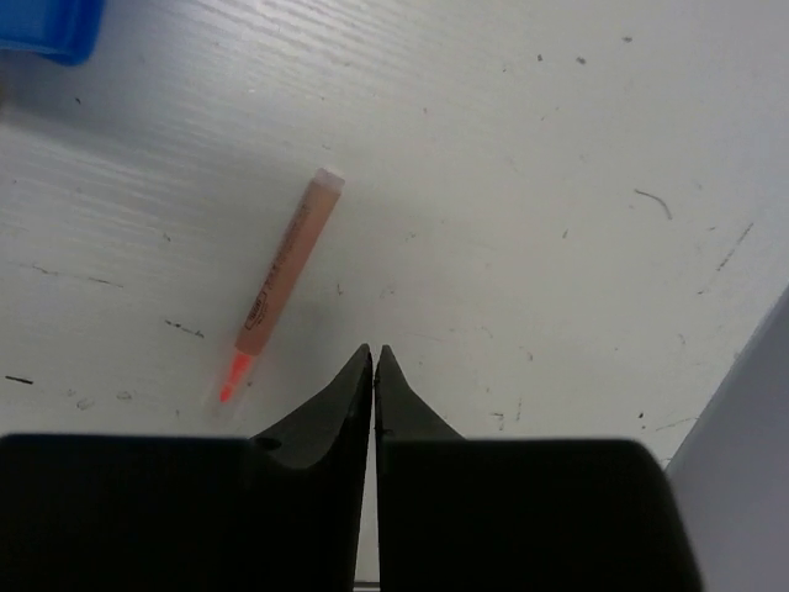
Horizontal alignment with the reddish stick requires moving which way, left or right?
Left.
Robot, how far forward along the gripper's axis is the reddish stick from your fingertips, in centimeters? Roughly is fine.
Approximately 5 cm.
